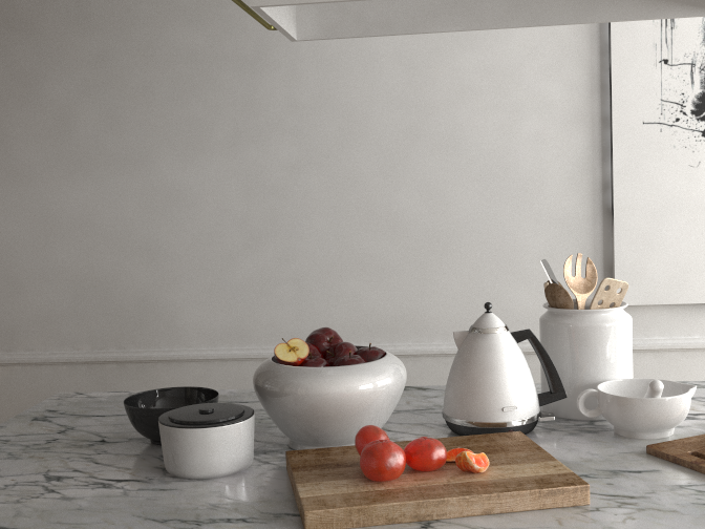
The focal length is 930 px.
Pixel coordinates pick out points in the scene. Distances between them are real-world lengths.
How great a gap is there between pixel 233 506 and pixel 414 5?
108 centimetres

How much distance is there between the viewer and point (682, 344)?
10.1 feet

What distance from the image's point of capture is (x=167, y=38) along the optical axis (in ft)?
10.4

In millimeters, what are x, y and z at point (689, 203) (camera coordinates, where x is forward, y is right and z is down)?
(3002, 1086, -198)

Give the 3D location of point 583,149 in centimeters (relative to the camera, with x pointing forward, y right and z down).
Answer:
(306, 76, -38)

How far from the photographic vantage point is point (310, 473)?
1392mm

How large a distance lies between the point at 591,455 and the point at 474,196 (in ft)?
5.50

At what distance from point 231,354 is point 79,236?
0.68 meters

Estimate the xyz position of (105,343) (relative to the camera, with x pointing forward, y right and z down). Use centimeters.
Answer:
(330, -88, 28)

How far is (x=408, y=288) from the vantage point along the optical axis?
3.17 meters

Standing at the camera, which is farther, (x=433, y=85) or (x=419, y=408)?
(x=433, y=85)

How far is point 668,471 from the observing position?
1.42m

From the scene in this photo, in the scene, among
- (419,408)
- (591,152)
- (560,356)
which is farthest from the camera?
(591,152)

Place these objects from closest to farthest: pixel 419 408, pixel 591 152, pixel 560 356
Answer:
pixel 560 356
pixel 419 408
pixel 591 152

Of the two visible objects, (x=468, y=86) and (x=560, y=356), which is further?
(x=468, y=86)

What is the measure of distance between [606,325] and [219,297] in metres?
1.78

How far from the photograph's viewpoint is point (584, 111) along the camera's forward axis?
3.05 metres

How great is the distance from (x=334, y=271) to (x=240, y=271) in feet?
1.07

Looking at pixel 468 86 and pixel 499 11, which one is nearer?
pixel 499 11

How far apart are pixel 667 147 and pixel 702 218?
0.84 feet

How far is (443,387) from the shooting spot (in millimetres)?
2062

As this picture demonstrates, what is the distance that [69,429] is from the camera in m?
1.83

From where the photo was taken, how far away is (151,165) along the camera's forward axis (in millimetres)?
3220
